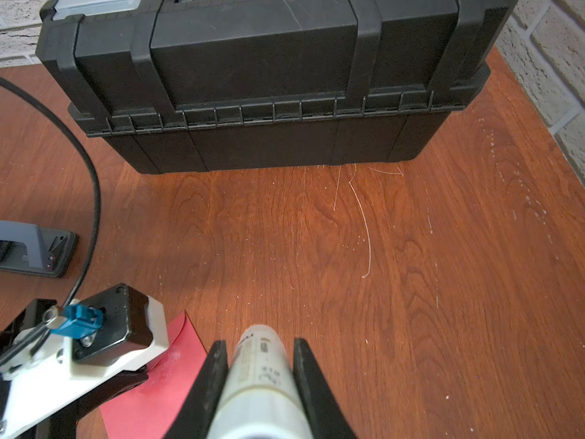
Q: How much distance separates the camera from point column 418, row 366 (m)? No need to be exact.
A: about 0.24 metres
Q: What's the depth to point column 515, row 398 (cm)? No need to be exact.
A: about 24 centimetres
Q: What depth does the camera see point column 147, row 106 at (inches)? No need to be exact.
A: about 9 inches
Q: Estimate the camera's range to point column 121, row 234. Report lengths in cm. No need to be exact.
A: about 30 centimetres
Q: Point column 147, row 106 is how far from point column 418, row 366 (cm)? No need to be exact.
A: about 35 centimetres
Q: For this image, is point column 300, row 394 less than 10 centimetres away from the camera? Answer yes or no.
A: yes
